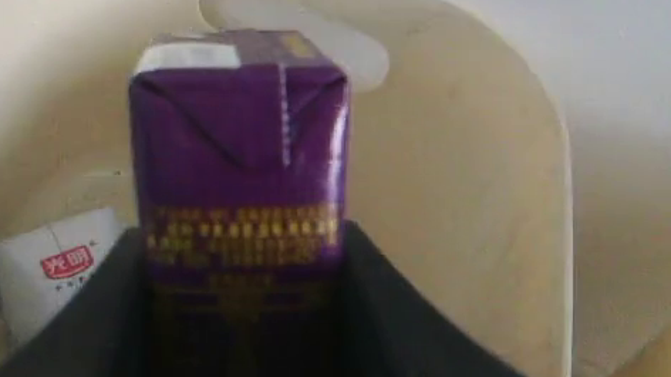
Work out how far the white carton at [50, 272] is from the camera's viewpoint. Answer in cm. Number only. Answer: 23.9
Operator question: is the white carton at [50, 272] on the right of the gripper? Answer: No.
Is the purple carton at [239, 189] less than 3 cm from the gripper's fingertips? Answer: No.
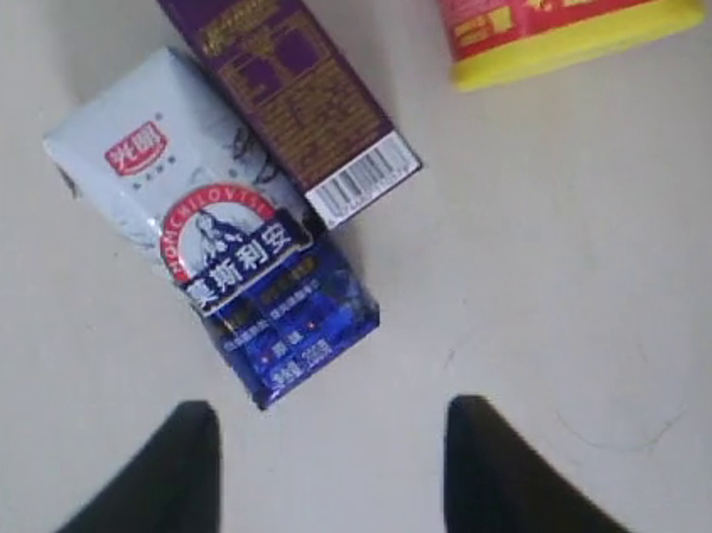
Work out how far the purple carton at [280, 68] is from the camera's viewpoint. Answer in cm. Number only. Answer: 22.5
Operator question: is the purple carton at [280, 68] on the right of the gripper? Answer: No.
